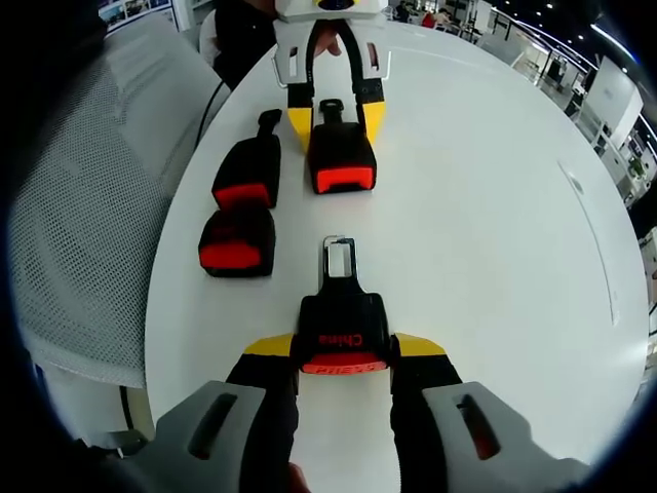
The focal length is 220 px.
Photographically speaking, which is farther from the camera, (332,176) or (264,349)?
(332,176)

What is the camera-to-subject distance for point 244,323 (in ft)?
0.43

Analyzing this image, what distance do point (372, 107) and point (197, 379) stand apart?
0.836 feet

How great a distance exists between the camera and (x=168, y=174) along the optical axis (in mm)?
195

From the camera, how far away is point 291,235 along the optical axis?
0.16 metres

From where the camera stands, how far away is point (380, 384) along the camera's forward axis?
114mm

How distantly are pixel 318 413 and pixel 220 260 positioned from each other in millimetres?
115

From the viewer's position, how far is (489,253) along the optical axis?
15.1cm

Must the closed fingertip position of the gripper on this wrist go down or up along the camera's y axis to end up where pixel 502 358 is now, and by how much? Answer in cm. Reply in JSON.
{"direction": "down", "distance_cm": 2.6}

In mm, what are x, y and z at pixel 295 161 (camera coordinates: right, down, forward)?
(-38, -79, 192)

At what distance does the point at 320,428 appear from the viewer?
100 millimetres

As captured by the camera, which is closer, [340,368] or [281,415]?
[281,415]

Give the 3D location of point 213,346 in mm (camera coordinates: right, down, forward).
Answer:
(-85, 70, 122)

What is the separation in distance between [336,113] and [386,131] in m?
0.06

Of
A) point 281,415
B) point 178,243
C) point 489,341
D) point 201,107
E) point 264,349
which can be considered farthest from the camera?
point 201,107

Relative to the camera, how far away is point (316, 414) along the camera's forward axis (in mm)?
105

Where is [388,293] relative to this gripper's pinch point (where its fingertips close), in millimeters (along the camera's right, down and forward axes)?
(31, -30, 14)

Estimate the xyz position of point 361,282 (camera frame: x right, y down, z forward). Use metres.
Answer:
(0.018, 0.024, 0.143)

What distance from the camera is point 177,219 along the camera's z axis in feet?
0.55

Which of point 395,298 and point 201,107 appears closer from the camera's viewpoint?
point 395,298

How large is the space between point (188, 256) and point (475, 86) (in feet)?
1.93

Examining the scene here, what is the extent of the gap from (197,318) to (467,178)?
274 mm

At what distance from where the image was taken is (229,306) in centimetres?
13.5

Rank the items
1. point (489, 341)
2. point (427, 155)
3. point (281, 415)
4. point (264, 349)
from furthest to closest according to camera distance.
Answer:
point (427, 155), point (489, 341), point (264, 349), point (281, 415)

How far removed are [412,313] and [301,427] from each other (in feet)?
0.35

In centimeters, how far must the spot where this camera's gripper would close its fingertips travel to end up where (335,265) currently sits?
5.2

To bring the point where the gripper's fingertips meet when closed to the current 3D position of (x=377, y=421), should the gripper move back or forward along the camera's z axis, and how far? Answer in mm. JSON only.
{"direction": "back", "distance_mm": 23}
